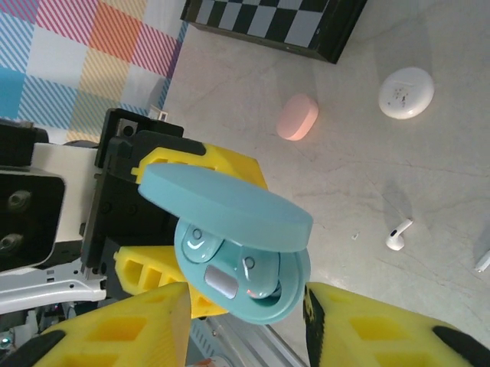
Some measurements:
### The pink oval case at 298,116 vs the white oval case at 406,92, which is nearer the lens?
The white oval case

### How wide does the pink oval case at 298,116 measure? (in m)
0.043 m

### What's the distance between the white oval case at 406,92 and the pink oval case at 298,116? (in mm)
122 mm

